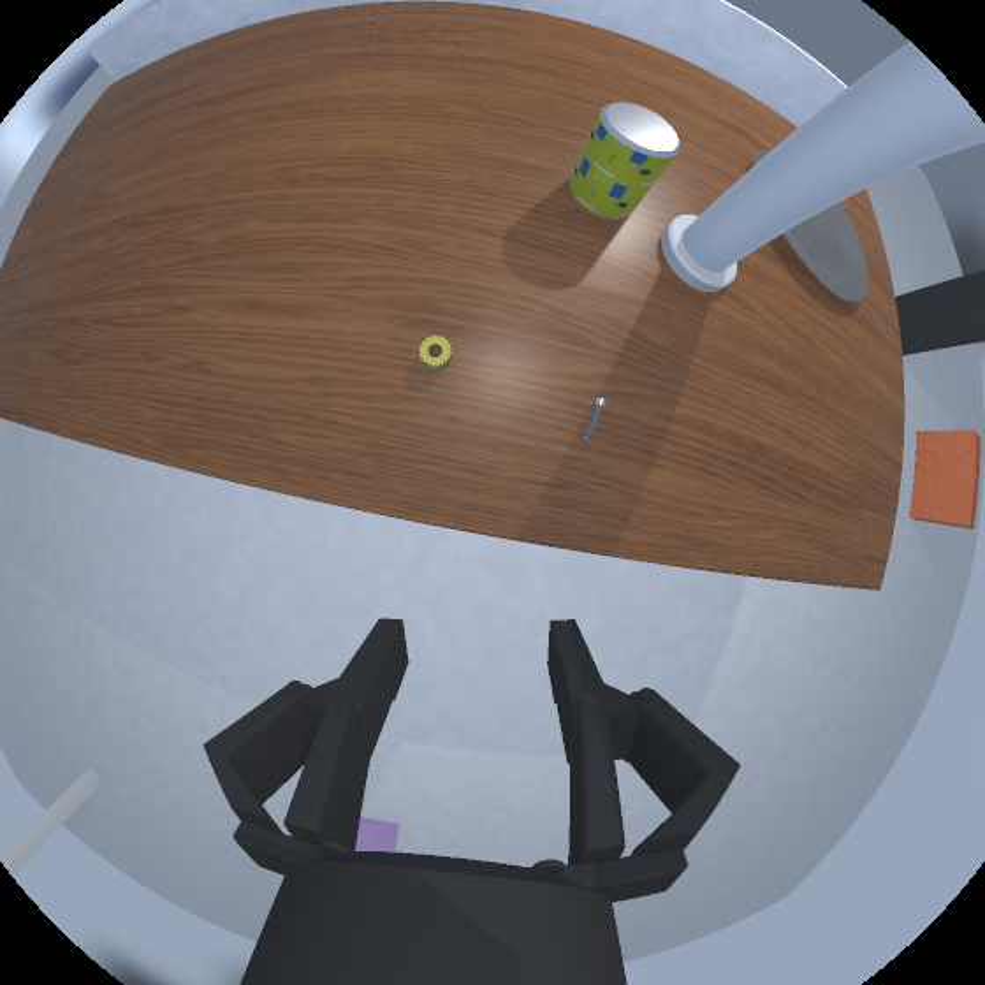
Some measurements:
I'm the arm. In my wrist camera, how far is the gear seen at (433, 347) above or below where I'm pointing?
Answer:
0.142 m up
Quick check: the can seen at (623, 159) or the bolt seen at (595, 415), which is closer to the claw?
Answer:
the bolt
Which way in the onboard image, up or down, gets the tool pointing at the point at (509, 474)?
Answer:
up
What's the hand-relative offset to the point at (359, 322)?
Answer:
0.113 m left, then 0.169 m up, then 0.193 m forward
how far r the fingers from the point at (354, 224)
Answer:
around 0.368 m
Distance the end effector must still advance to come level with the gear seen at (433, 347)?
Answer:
around 0.187 m
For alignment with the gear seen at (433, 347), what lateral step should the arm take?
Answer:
0.046 m left
